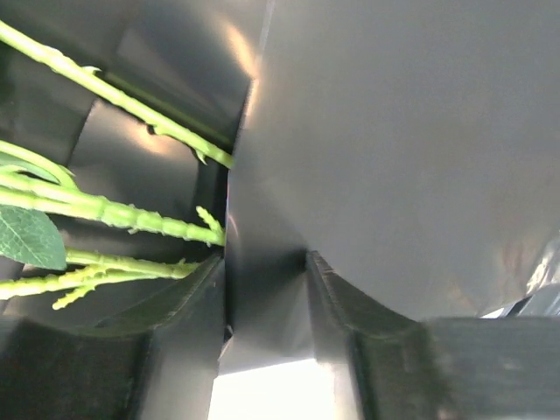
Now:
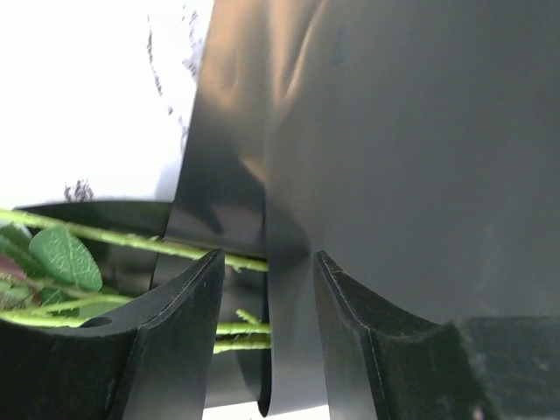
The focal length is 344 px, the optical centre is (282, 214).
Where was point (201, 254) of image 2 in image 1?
[158, 119]
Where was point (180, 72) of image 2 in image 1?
out of view
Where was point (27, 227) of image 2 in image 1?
out of view
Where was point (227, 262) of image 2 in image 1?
[191, 142]
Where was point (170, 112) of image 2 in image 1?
out of view
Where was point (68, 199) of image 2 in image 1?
out of view
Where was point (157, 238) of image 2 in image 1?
[95, 71]
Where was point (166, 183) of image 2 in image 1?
out of view
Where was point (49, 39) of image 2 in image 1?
out of view
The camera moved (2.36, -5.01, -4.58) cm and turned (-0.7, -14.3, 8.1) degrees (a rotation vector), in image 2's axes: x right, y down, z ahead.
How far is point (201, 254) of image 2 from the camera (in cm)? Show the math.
In image 1: (158, 119)
Lens distortion: small
With the camera's turn undone = (158, 119) rotated by (0.7, 14.3, -8.1) degrees = (237, 132)
Shift in y = 132 − 254 = -122 px
Pixels from centre = 132 − 214 = -82 px
Depth = (focal length × move down − pixels from centre × move ahead) ÷ shift = (344 × (-5.01) − (-82) × (-4.58)) ÷ (-122) = (-1723.44 − 375.56) ÷ (-122) = -2099 ÷ (-122) = 17.2 cm
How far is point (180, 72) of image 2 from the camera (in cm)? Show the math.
In image 1: out of view, so can't triangulate
Estimated depth ≈ 13.8 cm
